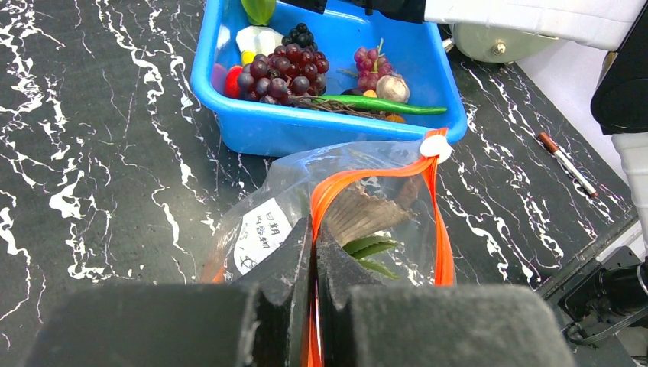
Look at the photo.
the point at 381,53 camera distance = 57 centimeters
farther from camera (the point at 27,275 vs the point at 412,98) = the point at 412,98
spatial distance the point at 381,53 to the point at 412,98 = 14 centimeters
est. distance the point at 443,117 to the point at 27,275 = 48 centimeters
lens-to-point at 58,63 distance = 42 centimeters
